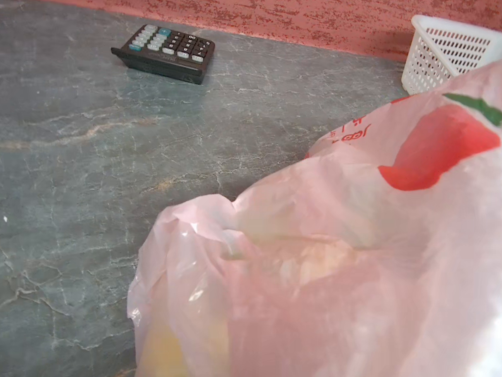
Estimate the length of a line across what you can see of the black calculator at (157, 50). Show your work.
Real size ≈ 11.9 cm
Edge pixels: (126, 42), (208, 63)
Size in the image = √((208 - 126)² + (63 - 42)²) = 85 px
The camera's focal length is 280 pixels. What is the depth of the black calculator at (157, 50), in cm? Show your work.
Depth = focal length · real size / size in the image = 280 · 11.9 / 85 = 39.2 cm
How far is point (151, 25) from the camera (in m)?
0.460
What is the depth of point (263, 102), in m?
0.448
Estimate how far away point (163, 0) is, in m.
0.506
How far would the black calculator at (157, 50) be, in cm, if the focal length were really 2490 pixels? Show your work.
Depth = focal length · real size / size in the image = 2490 · 11.9 / 85 = 348.6 cm
